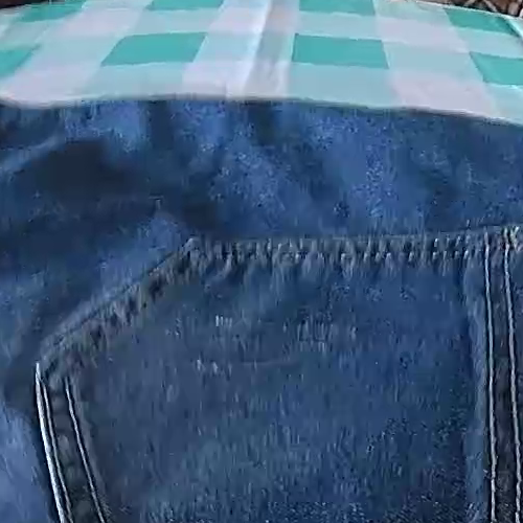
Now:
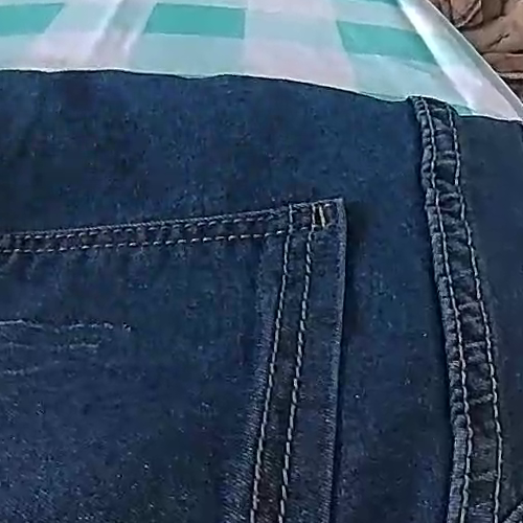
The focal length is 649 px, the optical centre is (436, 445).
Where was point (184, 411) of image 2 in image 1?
[419, 401]
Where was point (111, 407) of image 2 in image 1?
[351, 397]
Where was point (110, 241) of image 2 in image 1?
[321, 253]
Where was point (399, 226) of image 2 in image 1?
out of view
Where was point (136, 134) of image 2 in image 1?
[329, 157]
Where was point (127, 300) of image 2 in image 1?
[349, 305]
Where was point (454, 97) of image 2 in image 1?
out of view
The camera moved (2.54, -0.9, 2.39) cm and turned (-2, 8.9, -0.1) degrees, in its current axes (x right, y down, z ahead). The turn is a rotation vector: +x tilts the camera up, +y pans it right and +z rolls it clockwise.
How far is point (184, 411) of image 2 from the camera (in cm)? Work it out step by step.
Match in image 1: (419, 401)
Lens distortion: too large to triangulate
Depth ≈ 13.1 cm
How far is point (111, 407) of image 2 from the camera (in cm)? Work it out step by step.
Match in image 1: (351, 397)
Lens distortion: too large to triangulate
Depth ≈ 12.6 cm
